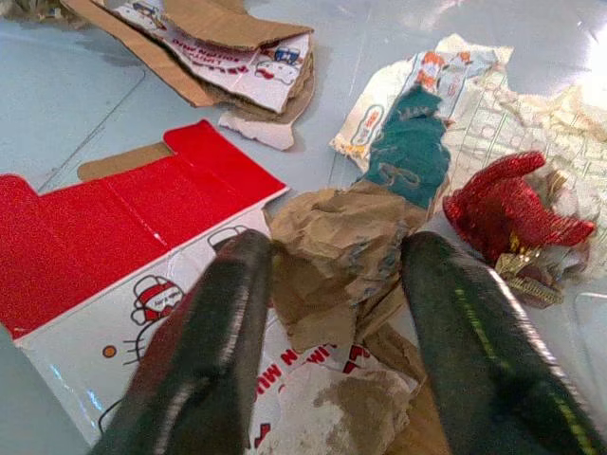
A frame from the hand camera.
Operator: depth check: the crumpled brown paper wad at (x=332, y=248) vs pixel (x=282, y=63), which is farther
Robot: Pixel (x=282, y=63).
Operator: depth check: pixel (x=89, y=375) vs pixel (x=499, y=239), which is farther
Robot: Pixel (x=499, y=239).
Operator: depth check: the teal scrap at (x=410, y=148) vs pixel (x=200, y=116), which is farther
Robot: Pixel (x=200, y=116).
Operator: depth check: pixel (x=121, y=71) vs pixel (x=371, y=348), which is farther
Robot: Pixel (x=121, y=71).
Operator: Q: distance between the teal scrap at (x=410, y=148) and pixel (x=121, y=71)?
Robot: 15.2 centimeters.
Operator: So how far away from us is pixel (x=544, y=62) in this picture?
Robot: 30.7 centimeters.
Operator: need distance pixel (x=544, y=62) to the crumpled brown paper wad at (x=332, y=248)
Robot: 31.1 centimeters.
